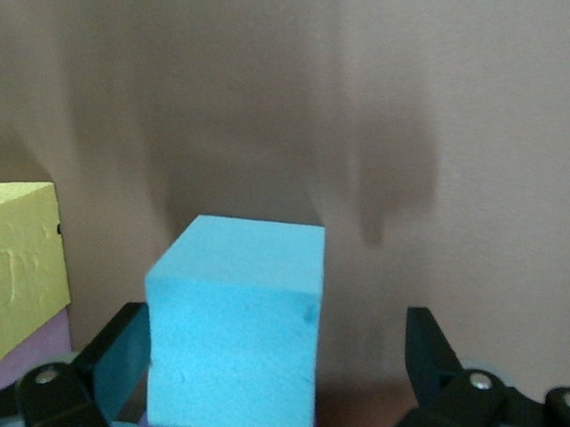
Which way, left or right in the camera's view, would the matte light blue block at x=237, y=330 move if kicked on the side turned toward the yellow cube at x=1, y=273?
right
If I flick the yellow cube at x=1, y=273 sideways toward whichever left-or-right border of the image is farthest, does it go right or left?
right
